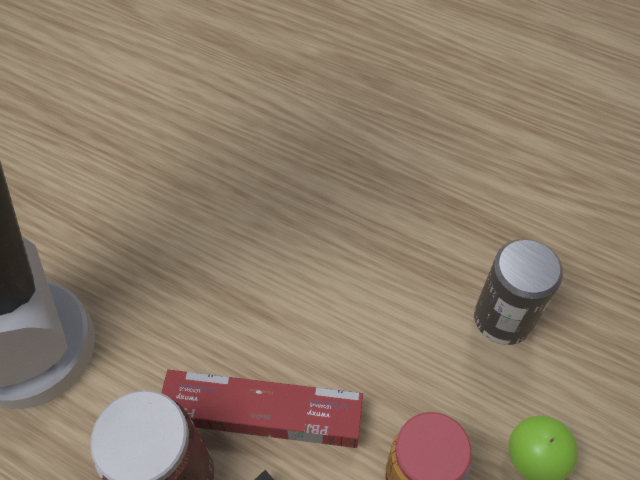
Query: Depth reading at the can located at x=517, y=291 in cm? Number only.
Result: 67.1
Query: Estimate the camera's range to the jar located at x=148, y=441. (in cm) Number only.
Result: 57.4
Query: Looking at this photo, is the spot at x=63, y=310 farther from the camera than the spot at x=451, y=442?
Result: Yes
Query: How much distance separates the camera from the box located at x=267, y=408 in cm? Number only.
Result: 70.2
